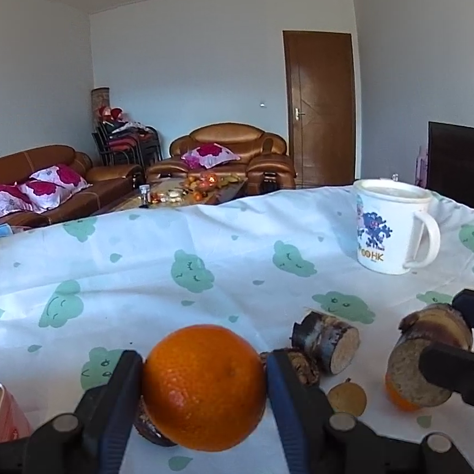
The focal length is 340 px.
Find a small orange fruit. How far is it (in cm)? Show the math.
Pixel: (202, 374)
Edges: (142, 388), (266, 388)
Span in pixels = 266 - 142 = 124 px
Actual span ≈ 4.1 cm
Depth = focal length × actual span / span in pixels = 340 × 4.1 / 124 = 11.2 cm
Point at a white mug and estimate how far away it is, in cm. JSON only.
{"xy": [392, 211], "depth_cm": 31.5}
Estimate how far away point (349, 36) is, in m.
3.156
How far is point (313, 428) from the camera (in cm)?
7.5
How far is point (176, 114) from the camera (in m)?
3.997
